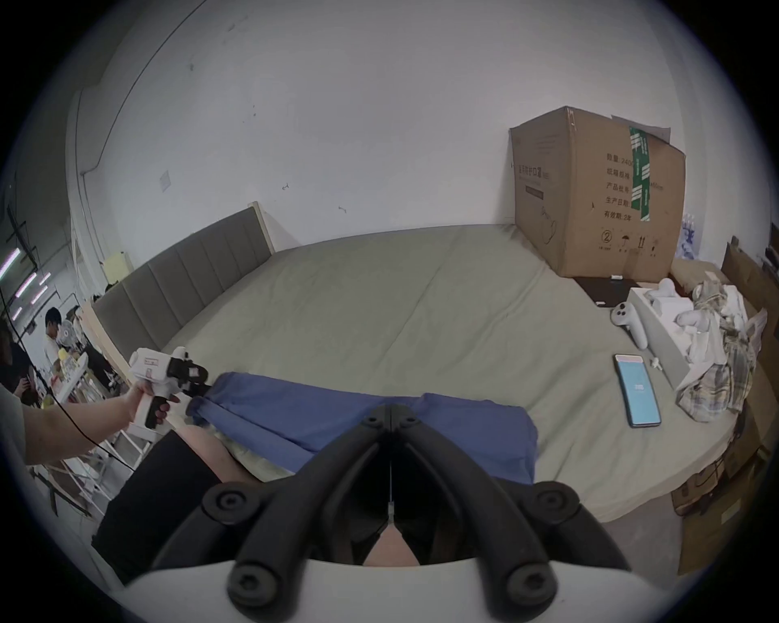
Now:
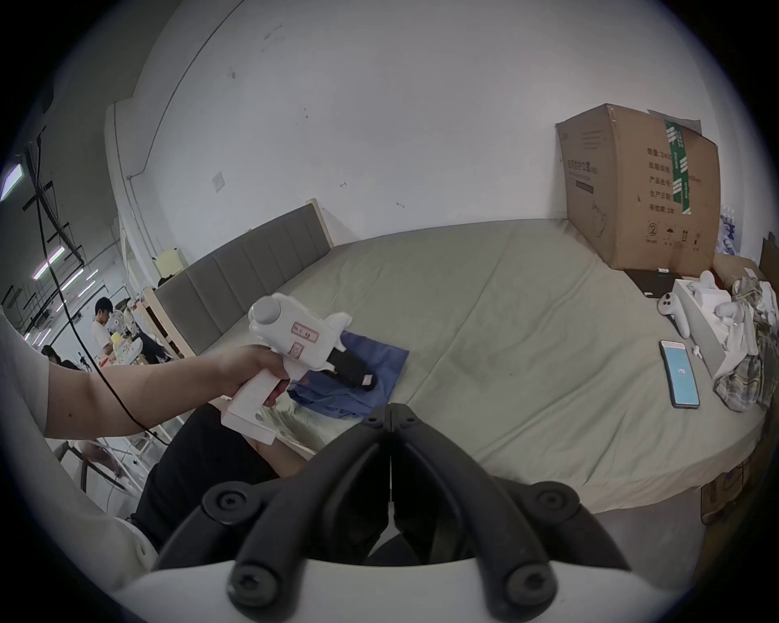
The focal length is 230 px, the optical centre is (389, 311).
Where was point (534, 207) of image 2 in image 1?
[481, 212]
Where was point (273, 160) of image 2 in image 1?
[218, 160]
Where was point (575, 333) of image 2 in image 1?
[518, 350]
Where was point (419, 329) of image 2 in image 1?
[347, 348]
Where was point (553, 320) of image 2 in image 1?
[493, 335]
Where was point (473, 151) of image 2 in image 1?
[420, 155]
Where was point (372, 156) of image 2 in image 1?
[316, 158]
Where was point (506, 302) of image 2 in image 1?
[442, 316]
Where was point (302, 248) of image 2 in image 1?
[241, 254]
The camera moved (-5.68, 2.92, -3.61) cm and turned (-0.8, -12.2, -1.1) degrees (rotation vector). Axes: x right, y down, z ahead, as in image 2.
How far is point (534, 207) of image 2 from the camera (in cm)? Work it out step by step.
Match in image 1: (481, 212)
Lens distortion: too large to triangulate
Depth: about 95.8 cm
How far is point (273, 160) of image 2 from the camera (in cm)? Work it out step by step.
Match in image 1: (218, 160)
Lens distortion: too large to triangulate
Depth: about 132.3 cm
